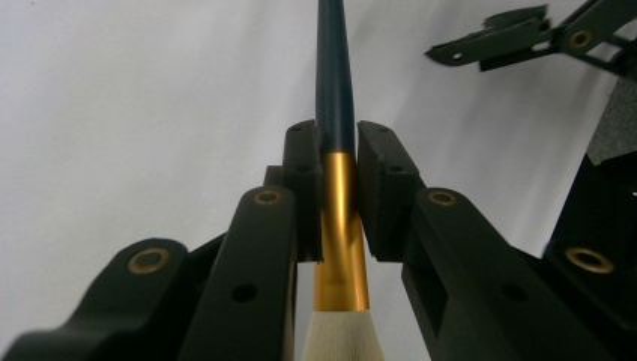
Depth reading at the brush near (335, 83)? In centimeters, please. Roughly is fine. 11
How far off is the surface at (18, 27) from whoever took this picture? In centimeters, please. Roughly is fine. 16
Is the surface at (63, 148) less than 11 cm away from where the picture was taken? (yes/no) No.
